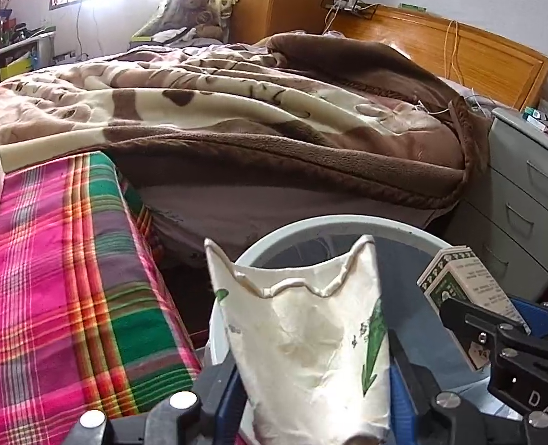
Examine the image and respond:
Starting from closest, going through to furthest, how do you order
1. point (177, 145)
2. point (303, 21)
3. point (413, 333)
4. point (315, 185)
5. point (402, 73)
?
point (413, 333) < point (177, 145) < point (315, 185) < point (402, 73) < point (303, 21)

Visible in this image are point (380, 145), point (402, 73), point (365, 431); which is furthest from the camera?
point (402, 73)

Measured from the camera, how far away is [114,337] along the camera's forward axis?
172 millimetres

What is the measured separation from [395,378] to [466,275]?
10.2 centimetres

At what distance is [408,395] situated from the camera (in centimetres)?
7.1

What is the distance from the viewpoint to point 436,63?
1.175 meters

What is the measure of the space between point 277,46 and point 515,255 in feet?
3.470

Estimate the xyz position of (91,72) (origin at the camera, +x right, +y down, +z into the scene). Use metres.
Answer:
(-0.658, -0.544, 0.915)

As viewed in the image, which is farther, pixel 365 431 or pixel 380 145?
pixel 380 145

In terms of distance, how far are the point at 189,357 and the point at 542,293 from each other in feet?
3.011

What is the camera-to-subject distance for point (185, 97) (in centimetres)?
62.5

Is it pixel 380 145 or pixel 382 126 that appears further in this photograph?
pixel 382 126

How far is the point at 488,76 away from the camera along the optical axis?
0.959m

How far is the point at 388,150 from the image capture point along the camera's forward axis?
64.2cm

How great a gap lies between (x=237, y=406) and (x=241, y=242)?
17.51 inches

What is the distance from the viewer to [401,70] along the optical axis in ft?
3.021

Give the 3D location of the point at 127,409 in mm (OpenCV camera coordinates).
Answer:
(-83, 97, 139)

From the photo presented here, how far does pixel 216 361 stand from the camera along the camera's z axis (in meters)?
0.165

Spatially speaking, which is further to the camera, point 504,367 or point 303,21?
point 303,21

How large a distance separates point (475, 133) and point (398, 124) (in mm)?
220

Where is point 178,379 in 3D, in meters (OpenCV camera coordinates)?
(-0.056, 0.085, 0.158)

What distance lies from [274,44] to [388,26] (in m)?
0.778

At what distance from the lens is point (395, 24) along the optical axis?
4.459ft
